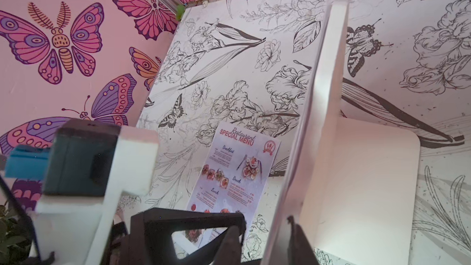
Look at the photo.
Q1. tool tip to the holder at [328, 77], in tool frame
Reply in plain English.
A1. Move 3.1 centimetres to the right, 5.0 centimetres up and 4.5 centimetres forward.

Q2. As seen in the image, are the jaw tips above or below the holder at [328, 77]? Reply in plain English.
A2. In the image, the jaw tips are below the holder at [328, 77].

